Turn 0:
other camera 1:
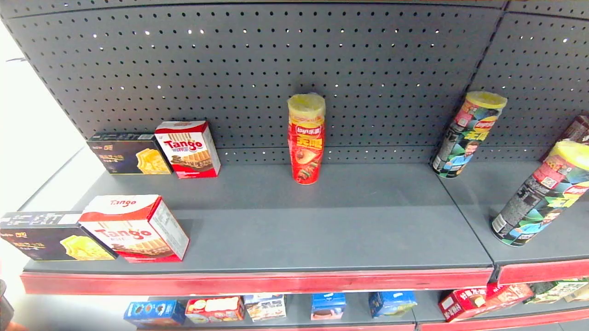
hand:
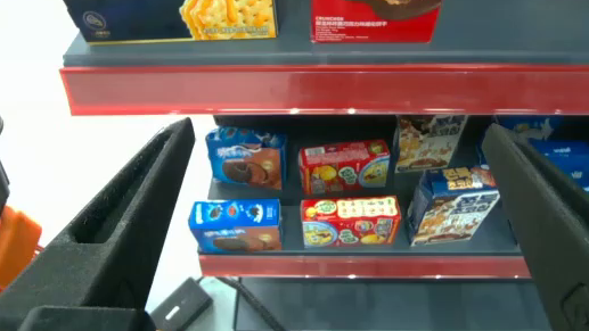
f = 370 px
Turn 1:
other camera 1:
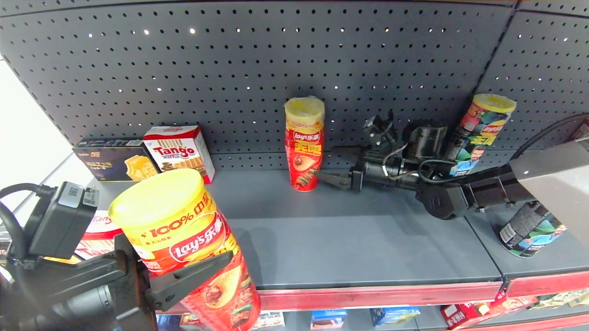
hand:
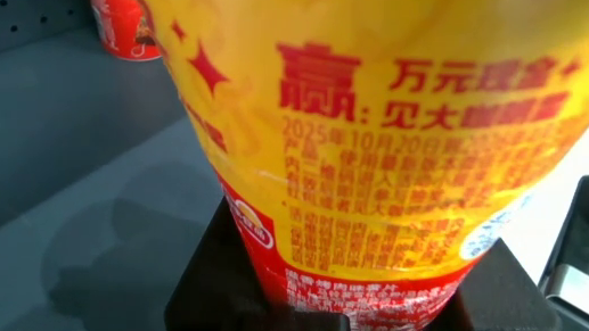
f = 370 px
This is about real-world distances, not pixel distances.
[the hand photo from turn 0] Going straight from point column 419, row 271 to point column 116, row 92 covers 54.3 cm.
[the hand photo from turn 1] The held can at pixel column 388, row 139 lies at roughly 4.0 cm from the camera.
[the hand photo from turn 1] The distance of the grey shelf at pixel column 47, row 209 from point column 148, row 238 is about 6.6 cm.
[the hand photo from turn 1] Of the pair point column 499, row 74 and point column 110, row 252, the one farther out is point column 110, row 252.
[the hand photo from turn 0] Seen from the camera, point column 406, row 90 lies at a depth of 28.9 cm.
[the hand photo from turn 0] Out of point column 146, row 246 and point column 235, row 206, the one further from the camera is point column 235, row 206.
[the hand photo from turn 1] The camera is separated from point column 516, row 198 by 4.8 cm.
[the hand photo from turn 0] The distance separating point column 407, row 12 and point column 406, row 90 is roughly 5.7 cm.
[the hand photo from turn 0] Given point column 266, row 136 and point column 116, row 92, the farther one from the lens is point column 266, row 136.
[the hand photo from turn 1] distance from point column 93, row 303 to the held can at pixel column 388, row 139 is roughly 23.8 cm
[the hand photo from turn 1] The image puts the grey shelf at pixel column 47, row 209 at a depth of 24.9 cm.
